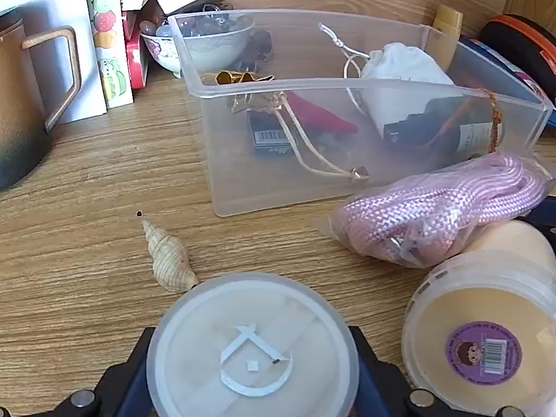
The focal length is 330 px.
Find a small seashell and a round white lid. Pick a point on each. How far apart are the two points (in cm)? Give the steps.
Small seashell: at (171, 269), depth ≈ 13.6 cm
Round white lid: at (252, 364), depth ≈ 9.3 cm
Gap across the image ≈ 4.2 cm
Depth gap = 13.6 - 9.3 = 4.3 cm
Straight-line distance = √(gap across the image² + depth gap²) = √(4.2² + 4.3²) = 6.0 cm
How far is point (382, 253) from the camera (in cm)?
12.6
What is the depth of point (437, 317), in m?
0.095
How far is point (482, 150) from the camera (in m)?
0.180
